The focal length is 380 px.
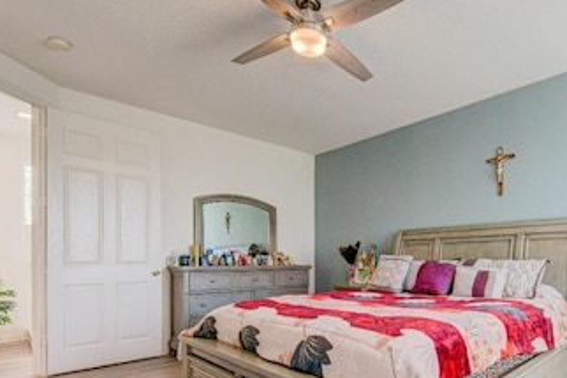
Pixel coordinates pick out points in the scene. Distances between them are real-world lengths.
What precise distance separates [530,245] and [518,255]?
14cm

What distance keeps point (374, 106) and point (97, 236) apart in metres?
2.99

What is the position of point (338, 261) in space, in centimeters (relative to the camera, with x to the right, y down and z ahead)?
(84, 103, 515)

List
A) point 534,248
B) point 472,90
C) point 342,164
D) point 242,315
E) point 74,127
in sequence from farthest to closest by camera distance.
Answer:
point 342,164, point 74,127, point 472,90, point 534,248, point 242,315

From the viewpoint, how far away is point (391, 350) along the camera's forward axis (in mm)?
1347

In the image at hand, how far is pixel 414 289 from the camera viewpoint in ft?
10.3

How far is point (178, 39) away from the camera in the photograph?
3176 mm

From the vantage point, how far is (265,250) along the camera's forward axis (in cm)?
518

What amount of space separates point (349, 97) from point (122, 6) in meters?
1.88

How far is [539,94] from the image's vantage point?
314 cm

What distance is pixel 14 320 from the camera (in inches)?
218

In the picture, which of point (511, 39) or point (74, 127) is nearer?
point (511, 39)

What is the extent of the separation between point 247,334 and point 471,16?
2427 mm

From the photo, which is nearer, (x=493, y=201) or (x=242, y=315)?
(x=242, y=315)

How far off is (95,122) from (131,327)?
202 centimetres

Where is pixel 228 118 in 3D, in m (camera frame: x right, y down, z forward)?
(-0.49, -0.72, 4.70)

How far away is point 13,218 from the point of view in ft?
18.8

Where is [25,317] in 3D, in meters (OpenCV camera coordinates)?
(-3.13, 1.74, 5.58)

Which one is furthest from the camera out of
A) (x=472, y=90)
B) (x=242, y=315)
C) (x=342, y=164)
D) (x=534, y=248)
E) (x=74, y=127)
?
(x=342, y=164)

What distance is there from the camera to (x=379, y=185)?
4674mm

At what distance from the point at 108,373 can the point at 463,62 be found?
412cm

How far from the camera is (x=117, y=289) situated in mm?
4146

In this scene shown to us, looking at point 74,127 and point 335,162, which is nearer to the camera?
point 74,127
